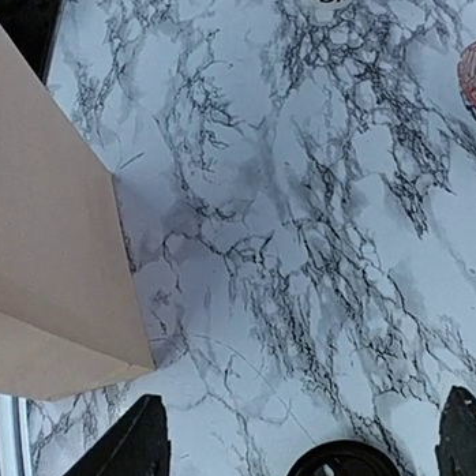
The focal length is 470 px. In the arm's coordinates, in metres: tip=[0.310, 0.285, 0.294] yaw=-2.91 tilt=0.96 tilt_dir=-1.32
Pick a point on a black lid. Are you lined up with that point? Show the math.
Black lid: at (343, 475)
Going straight down, the gripper lands at: (310, 421)
Offset right in the image ≈ 0.024 m
Offset up in the image ≈ -0.045 m
Image right, in the arm's axes = (cos(yaw), sin(yaw)) = (cos(-2.91), sin(-2.91)) = (-0.973, -0.230)
Image up, in the arm's axes = (-sin(yaw), cos(yaw)) = (0.230, -0.973)
Move = offset right · image right + offset up · image up = 0.024 · (-0.973, -0.230) + (-0.045) · (0.230, -0.973) = (-0.034, 0.038) m
Goal = tip + move = (0.310, 0.285) + (-0.034, 0.038) = (0.276, 0.323) m
Distance to move = √((-0.034)² + 0.038²) = 0.051 m
Lined up (within 0.02 m)? 0.051 ≥ 0.02, so no
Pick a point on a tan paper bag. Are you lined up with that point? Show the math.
Tan paper bag: at (15, 302)
Going straight down, the gripper lands at: (310, 421)
Offset right in the image ≈ -0.137 m
Offset up in the image ≈ 0.044 m
Image right, in the arm's axes = (cos(yaw), sin(yaw)) = (cos(-2.91), sin(-2.91)) = (-0.973, -0.230)
Image up, in the arm's axes = (-sin(yaw), cos(yaw)) = (0.230, -0.973)
Move = offset right · image right + offset up · image up = -0.137 · (-0.973, -0.230) + 0.044 · (0.230, -0.973) = (0.143, -0.011) m
Goal = tip + move = (0.310, 0.285) + (0.143, -0.011) = (0.453, 0.274) m
Distance to move = √(0.143² + (-0.011)²) = 0.143 m
Lined up (within 0.02 m)? 0.143 ≥ 0.02, so no
